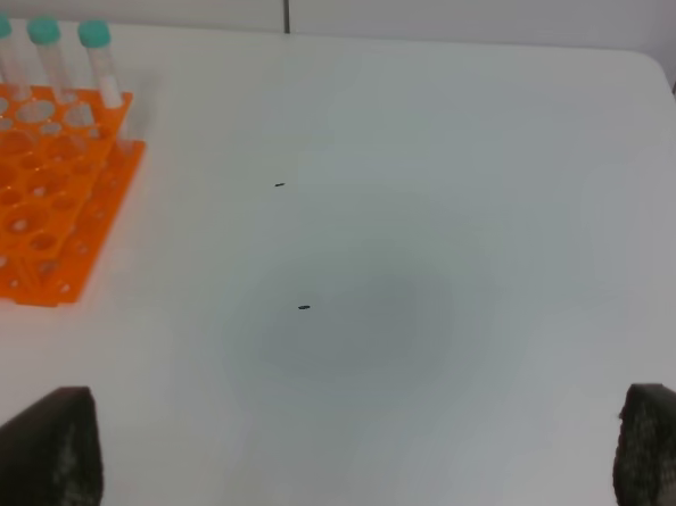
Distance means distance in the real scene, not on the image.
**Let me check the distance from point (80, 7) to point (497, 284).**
51.6cm.

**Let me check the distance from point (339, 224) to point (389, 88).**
18.4cm.

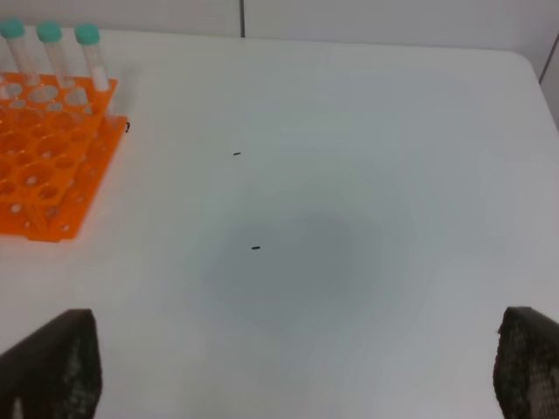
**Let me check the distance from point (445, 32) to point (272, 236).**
39.1cm.

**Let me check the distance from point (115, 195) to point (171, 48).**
25.9cm.

